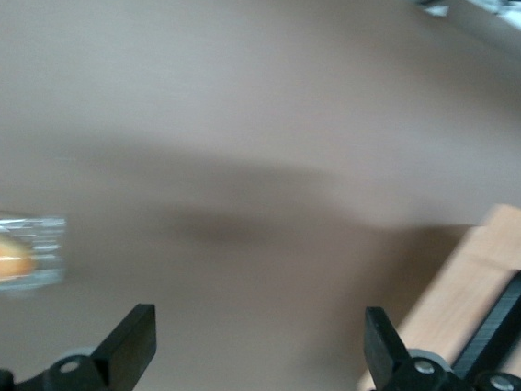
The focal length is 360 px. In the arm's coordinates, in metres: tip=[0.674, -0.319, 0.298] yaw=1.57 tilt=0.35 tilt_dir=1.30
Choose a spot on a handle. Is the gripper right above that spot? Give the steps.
Handle: at (507, 316)
Spot straight below the gripper: (191, 163)
Gap right in the picture ≈ 0.261 m
Gap up in the picture ≈ -0.124 m
Picture right, in the arm's axes = (cos(yaw), sin(yaw)) = (cos(1.57), sin(1.57)) = (0.001, 1.000)
Picture up, in the arm's axes = (-sin(yaw), cos(yaw)) = (-1.000, 0.001)
Move = gap right × picture right + gap up × picture up = 0.261 × (0.001, 1.000) + (-0.124) × (-1.000, 0.001) = (0.124, 0.261) m
Goal = tip + move = (0.674, -0.319) + (0.124, 0.261) = (0.798, -0.058) m
Distance to move = √(0.124² + 0.261²) = 0.289 m
Lined up (within 0.02 m)? 0.289 ≥ 0.02, so no
